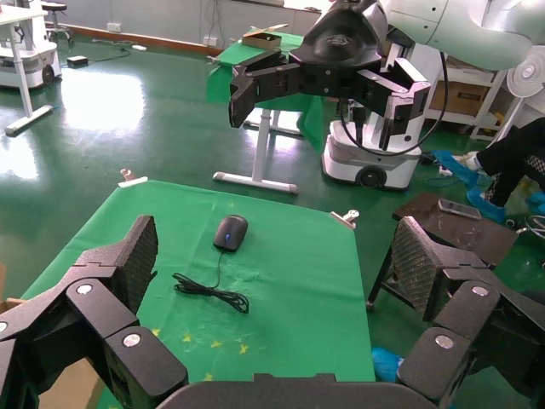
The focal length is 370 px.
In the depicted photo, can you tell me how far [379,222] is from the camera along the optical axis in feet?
7.202

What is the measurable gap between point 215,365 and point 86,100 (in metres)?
3.156

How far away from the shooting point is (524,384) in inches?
4.04

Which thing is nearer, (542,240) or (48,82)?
(542,240)

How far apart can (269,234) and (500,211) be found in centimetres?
198.0

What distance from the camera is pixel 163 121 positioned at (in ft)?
9.451

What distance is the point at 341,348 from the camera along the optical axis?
2.004ft

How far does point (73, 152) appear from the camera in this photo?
2322mm

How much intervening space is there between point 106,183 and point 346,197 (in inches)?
57.43

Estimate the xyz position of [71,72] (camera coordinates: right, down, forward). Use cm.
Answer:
(-203.0, -133.1, 363.3)

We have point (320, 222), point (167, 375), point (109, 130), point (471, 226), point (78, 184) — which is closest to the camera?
point (167, 375)

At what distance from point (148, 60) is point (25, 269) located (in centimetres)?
341.5

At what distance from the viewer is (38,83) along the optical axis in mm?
3101

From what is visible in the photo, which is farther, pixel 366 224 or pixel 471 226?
pixel 366 224

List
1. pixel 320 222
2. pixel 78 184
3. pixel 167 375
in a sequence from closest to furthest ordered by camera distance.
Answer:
pixel 167 375 < pixel 320 222 < pixel 78 184

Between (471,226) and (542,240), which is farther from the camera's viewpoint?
(542,240)

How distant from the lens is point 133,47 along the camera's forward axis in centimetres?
453.4

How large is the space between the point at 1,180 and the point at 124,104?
4.384 feet

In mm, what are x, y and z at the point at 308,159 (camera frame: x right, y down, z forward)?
(261, -329, 2757)

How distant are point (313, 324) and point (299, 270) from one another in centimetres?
13.2

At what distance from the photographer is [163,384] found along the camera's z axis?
0.240 feet

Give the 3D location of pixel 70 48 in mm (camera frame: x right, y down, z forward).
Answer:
(-2385, -1842, 4231)

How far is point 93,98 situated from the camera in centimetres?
312.4
